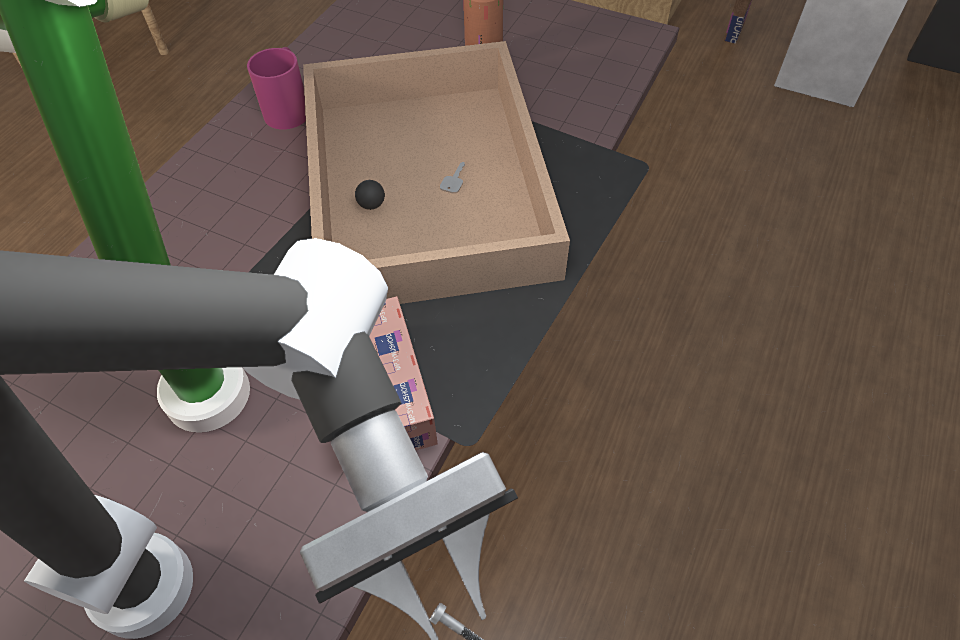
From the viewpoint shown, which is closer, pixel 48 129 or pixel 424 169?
pixel 48 129

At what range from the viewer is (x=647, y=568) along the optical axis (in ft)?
4.495

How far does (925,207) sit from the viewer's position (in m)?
1.892

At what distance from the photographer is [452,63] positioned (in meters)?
1.075

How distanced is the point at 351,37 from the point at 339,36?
21 mm

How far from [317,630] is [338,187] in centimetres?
58.1

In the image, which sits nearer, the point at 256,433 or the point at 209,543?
the point at 209,543

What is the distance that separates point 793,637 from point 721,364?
1.886ft

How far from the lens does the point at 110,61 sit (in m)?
2.302

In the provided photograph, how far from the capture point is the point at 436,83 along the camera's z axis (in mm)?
1099

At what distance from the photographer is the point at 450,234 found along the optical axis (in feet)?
3.126

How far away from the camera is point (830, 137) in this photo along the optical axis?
2052 mm

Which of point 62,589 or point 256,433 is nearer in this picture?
point 62,589

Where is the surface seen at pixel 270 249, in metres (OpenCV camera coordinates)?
(-0.275, -0.093, 0.946)

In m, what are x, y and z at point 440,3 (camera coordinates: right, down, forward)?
(-0.069, -0.557, 1.267)

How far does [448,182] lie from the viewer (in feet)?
3.294

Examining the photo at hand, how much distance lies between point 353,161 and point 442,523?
73.8cm
